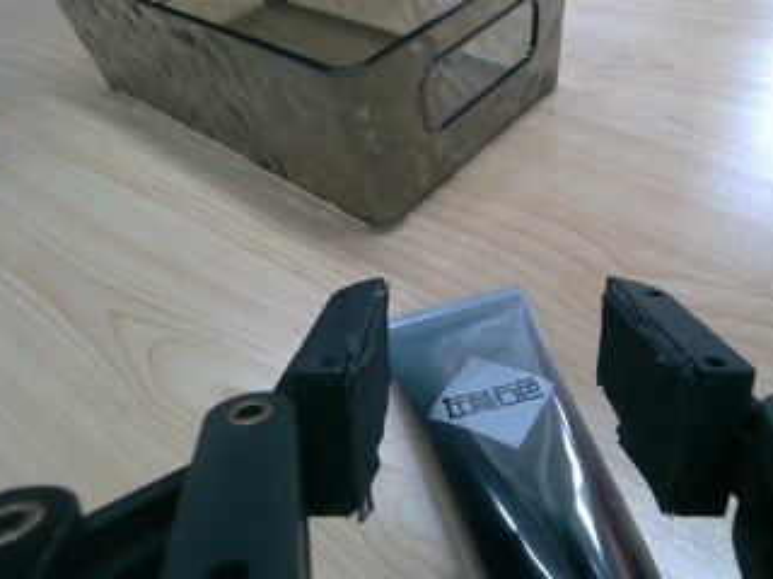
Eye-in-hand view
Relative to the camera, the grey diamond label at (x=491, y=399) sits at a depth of 6.1 in.
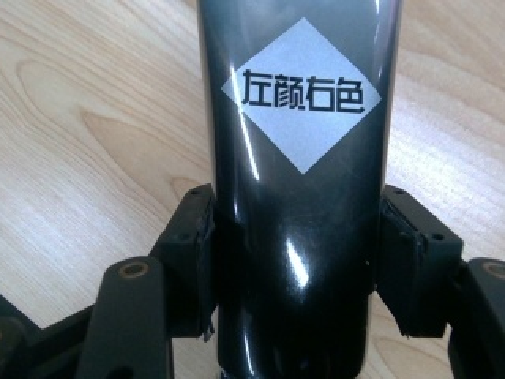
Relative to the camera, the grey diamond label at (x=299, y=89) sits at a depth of 2.8 in.
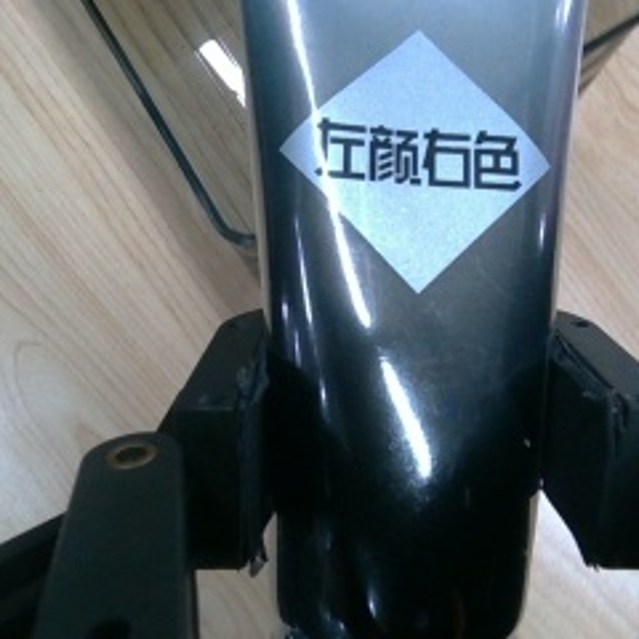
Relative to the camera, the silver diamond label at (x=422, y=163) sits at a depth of 2.9 in.
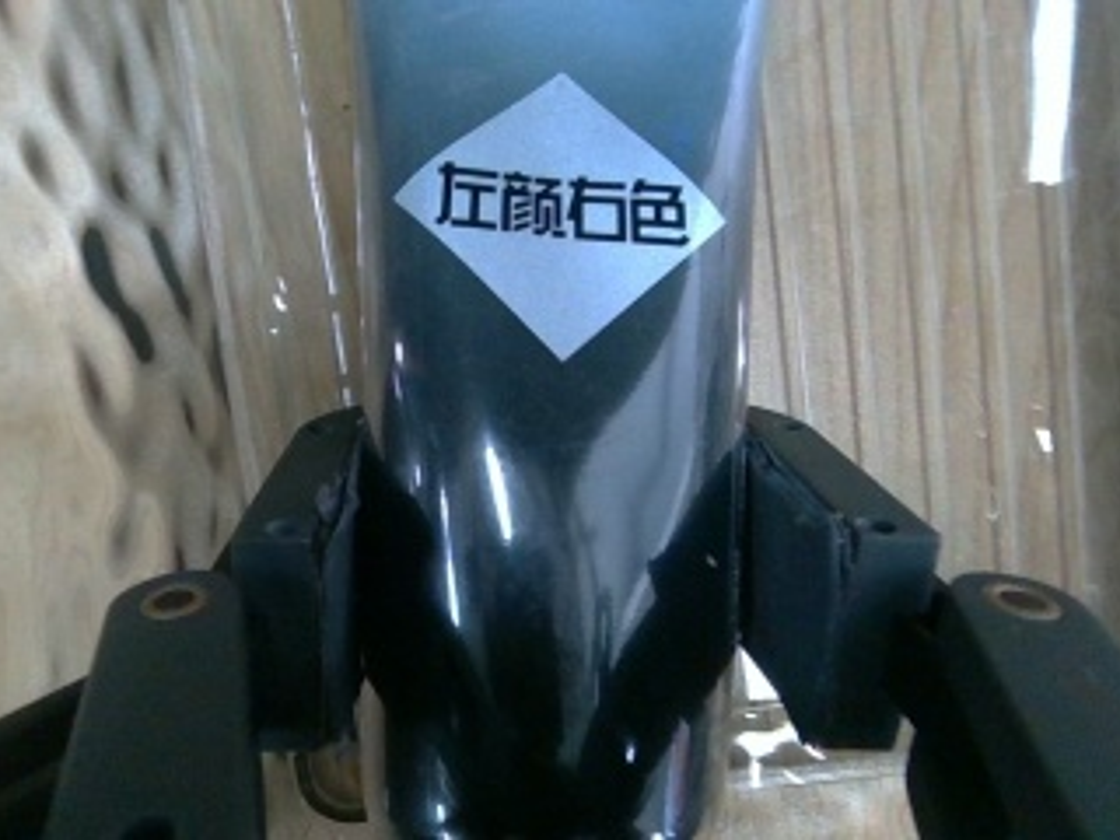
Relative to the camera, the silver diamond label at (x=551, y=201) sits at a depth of 3.0 in.
